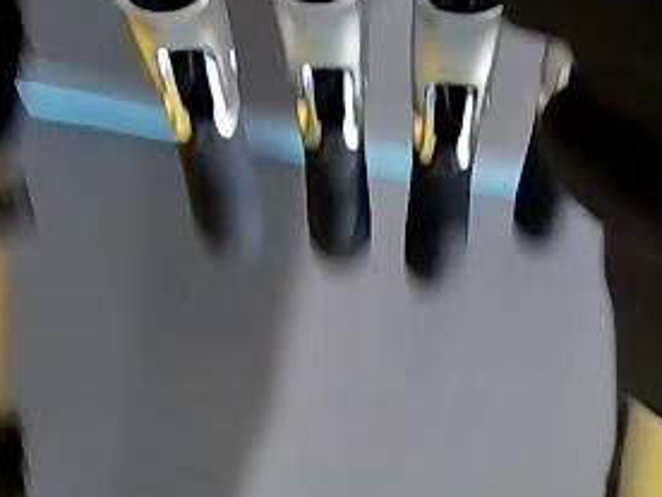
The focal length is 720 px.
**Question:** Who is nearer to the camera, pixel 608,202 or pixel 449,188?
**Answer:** The nearer one is pixel 608,202.

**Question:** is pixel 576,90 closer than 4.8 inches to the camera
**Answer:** Yes

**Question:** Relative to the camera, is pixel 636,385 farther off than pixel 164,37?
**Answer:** No

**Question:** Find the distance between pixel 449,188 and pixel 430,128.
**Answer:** They're about 1.0 inches apart.

